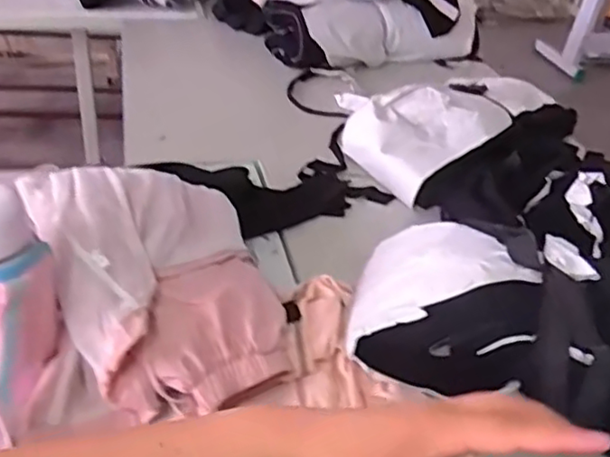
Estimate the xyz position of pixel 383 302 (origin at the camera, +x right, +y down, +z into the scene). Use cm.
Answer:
(7.9, 7.5, 64.6)

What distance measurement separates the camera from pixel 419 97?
101.6 centimetres

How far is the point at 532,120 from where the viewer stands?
1123mm

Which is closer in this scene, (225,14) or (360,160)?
(360,160)

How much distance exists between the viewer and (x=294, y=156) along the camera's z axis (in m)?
1.461

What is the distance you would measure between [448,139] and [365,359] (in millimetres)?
438

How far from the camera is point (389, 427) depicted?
341 mm

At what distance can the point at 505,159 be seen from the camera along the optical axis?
954 mm

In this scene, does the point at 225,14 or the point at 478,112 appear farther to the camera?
the point at 225,14

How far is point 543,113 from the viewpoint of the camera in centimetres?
113.7

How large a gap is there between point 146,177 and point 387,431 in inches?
19.24

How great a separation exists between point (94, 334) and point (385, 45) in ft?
3.422

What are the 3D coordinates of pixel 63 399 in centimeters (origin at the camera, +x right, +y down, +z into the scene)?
(-21.9, 15.6, 57.6)

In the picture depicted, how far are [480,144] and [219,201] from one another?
0.409 meters

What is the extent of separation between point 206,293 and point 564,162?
0.632 metres

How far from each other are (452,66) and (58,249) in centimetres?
112.6

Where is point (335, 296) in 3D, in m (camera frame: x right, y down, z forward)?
(0.033, 0.073, 0.679)

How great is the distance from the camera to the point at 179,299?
0.622 metres

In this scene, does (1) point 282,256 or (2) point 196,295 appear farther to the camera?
(1) point 282,256

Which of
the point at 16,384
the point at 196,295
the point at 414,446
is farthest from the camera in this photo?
the point at 196,295

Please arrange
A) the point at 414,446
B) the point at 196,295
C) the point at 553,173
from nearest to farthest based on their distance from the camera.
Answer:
the point at 414,446 → the point at 196,295 → the point at 553,173

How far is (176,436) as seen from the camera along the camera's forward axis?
1.189 ft

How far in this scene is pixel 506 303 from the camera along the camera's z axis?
0.615m
